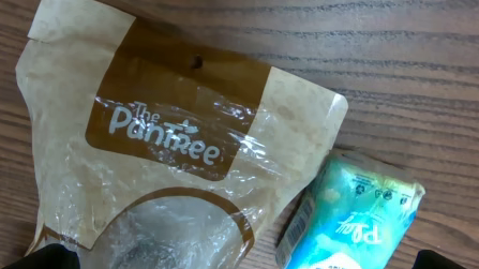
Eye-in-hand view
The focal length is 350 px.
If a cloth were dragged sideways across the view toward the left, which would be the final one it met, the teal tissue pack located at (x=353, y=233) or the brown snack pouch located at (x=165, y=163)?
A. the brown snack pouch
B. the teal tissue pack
A. the brown snack pouch
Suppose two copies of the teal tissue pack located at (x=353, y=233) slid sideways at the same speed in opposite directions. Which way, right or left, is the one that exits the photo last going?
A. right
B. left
B. left
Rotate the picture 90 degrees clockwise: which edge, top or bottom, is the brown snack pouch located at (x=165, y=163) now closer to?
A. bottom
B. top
B. top
